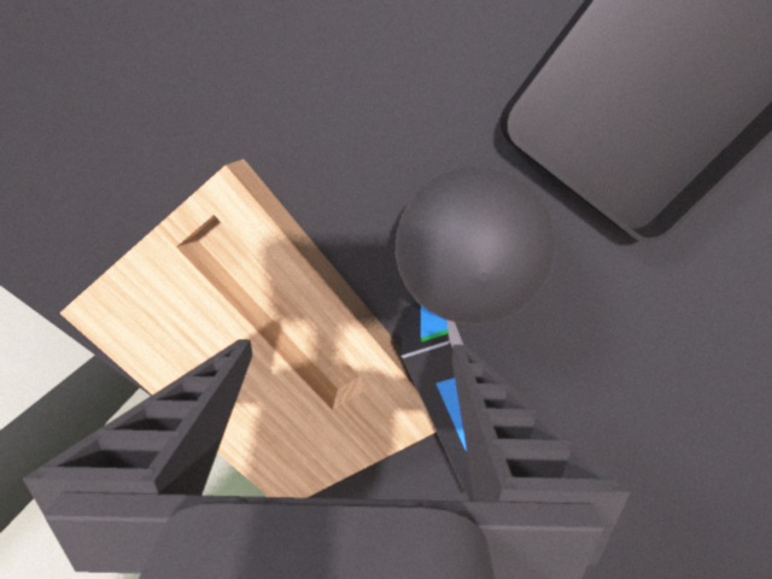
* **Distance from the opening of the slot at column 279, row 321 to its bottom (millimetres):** 18
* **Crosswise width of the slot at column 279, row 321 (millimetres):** 27
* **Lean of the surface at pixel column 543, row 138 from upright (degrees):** 90
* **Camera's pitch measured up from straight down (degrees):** 25
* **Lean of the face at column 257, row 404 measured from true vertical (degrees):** 90
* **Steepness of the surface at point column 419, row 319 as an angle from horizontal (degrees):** 90
